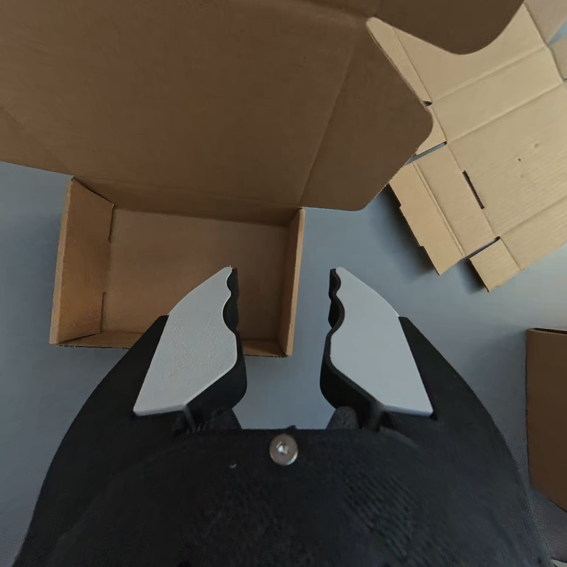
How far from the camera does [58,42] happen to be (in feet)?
0.24

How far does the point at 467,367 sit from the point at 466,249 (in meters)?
0.11

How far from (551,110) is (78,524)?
0.42 metres

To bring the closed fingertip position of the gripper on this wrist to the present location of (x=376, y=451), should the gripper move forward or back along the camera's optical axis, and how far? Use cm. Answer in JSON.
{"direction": "back", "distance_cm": 9.5}

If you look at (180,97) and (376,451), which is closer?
(376,451)

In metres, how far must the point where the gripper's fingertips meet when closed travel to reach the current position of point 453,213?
0.19

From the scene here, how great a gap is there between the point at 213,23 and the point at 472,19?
6.7 centimetres

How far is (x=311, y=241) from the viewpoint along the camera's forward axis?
20.9cm

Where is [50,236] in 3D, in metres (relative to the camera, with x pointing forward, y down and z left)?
(0.184, -0.036, 0.180)

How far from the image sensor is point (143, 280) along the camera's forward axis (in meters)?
0.19

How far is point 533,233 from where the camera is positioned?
0.23 m

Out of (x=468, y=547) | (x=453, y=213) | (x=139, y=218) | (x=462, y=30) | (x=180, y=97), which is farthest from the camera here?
(x=453, y=213)

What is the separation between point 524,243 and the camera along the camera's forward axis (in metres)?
0.23

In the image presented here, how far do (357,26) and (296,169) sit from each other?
0.06 meters

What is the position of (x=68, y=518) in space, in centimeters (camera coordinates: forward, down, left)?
(4.4, 4.3, 3.9)

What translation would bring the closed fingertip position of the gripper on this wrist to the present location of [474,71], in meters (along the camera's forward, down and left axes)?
(0.086, -0.199, -0.185)

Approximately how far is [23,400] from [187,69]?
250mm

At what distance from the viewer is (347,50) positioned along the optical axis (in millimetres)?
71

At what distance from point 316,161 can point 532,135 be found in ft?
0.90

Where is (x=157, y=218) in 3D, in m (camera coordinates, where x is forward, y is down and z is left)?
(0.194, -0.053, 0.103)

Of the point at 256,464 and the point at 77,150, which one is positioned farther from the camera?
the point at 77,150

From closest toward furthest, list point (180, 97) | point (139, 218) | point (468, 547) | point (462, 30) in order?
point (468, 547)
point (462, 30)
point (180, 97)
point (139, 218)

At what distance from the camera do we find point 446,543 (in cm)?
3.8

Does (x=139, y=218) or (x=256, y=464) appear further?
(x=139, y=218)

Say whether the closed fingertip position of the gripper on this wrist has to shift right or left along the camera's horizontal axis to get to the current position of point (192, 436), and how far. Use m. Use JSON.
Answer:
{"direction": "left", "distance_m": 0.020}

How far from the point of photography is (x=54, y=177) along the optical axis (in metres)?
0.19

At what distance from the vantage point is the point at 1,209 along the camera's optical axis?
7.11 inches
